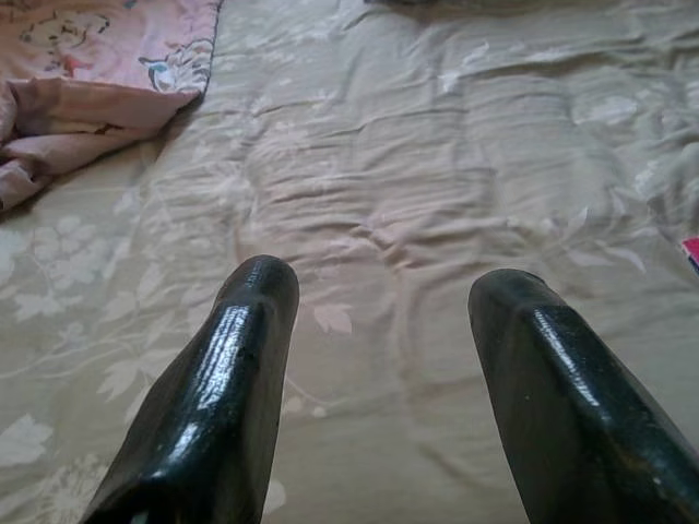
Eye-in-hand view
[request] What distance separates the spot at (544, 369) from the camera?
(A) 68 mm
(B) 45 mm
[reply] A
[request] What's the camera depth reading for the spot at (656, 31)?
(A) 983 mm
(B) 650 mm
(C) 430 mm
[reply] B
[request] distance camera the spot at (573, 204)
(A) 449 mm
(B) 1146 mm
(C) 717 mm
[reply] A
